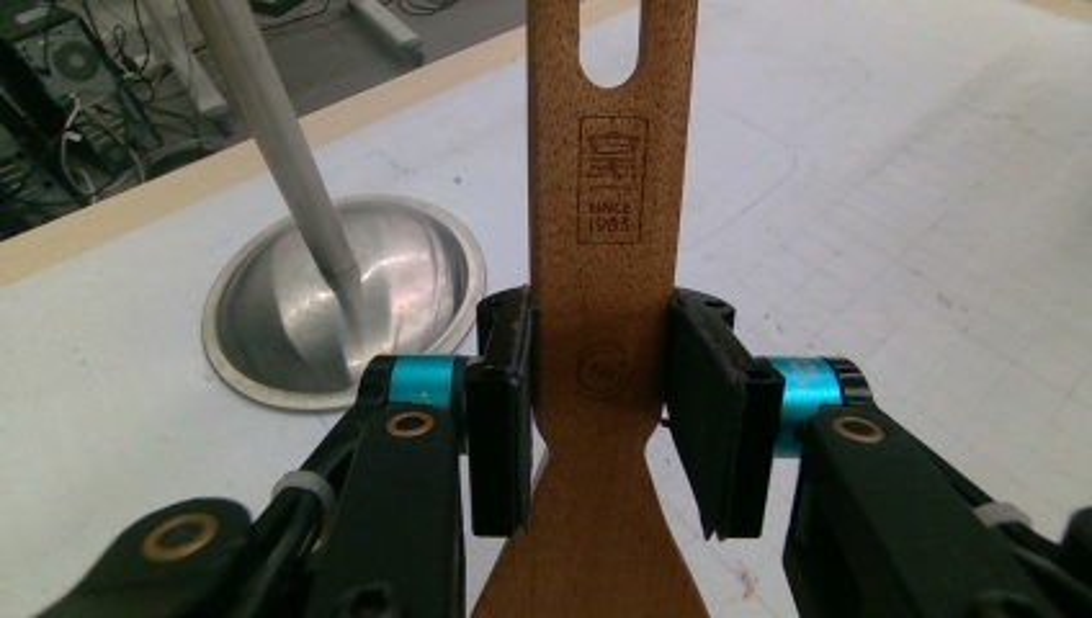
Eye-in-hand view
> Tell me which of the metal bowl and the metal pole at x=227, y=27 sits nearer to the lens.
The metal pole.
